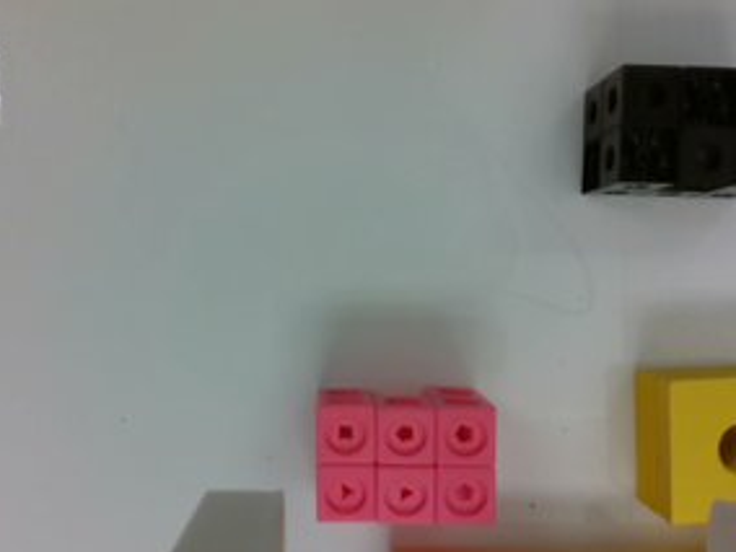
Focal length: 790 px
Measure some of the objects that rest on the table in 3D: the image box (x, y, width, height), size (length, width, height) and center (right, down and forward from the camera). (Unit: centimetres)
black cube block: [601, 65, 81, 67], [2.1, 1.9, 3.6], [8.8, -5.8, 28.5] cm
black cube block: [591, 127, 85, 67], [2.2, 2.0, 3.6], [8.8, -3.8, 28.5] cm
pink cube block: [425, 389, 73, 75], [2.1, 1.9, 3.9], [3.0, 5.1, 27.9] cm
pink cube block: [316, 389, 60, 75], [2.1, 1.9, 3.8], [-0.8, 5.1, 27.7] cm

